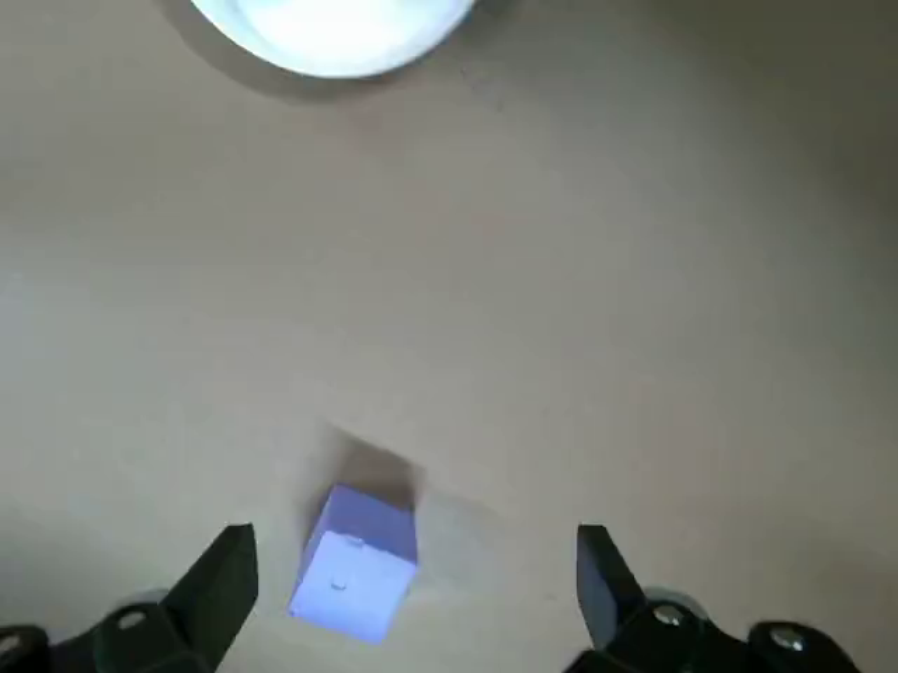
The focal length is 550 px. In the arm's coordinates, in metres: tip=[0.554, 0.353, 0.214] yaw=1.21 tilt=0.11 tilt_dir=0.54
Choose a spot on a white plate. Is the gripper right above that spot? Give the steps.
White plate: at (323, 38)
Spot straight below the gripper: (412, 365)
Error right in the picture: about -0.046 m
Error up in the picture: about 0.192 m
Picture right, in the arm's axes = (cos(yaw), sin(yaw)) = (cos(1.21), sin(1.21)) = (0.353, 0.936)
Picture up, in the arm's axes = (-sin(yaw), cos(yaw)) = (-0.936, 0.353)
Move = error right * picture right + error up * picture up = -0.046 * (0.353, 0.936) + 0.192 * (-0.936, 0.353) = (-0.196, 0.025) m
Target = tip + move = (0.554, 0.353) + (-0.196, 0.025) = (0.358, 0.378) m
Length of the move = sqrt((-0.196)^2 + 0.025^2) = 0.198 m
Lined up (within 0.02 m)? 0.198 >= 0.02, so no
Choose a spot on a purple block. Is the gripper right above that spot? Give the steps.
Purple block: at (359, 557)
Spot straight below the gripper: (412, 365)
Error right in the picture: about -0.032 m
Error up in the picture: about -0.091 m
Picture right, in the arm's axes = (cos(yaw), sin(yaw)) = (cos(1.21), sin(1.21)) = (0.353, 0.936)
Picture up, in the arm's axes = (-sin(yaw), cos(yaw)) = (-0.936, 0.353)
Move = error right * picture right + error up * picture up = -0.032 * (0.353, 0.936) + (-0.091) * (-0.936, 0.353) = (0.074, -0.062) m
Target = tip + move = (0.554, 0.353) + (0.074, -0.062) = (0.628, 0.291) m
Length of the move = sqrt(0.074^2 + (-0.062)^2) = 0.097 m
Lined up (within 0.02 m)? 0.097 >= 0.02, so no
